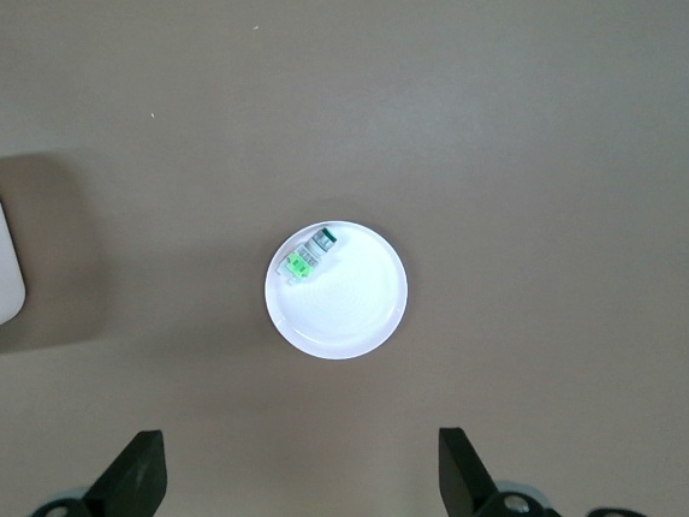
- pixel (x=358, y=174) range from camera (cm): 59.5
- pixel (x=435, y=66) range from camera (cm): 57.3
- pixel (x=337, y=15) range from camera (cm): 56.2
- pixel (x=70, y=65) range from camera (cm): 57.0
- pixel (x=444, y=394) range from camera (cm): 64.7
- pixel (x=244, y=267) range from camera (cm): 61.6
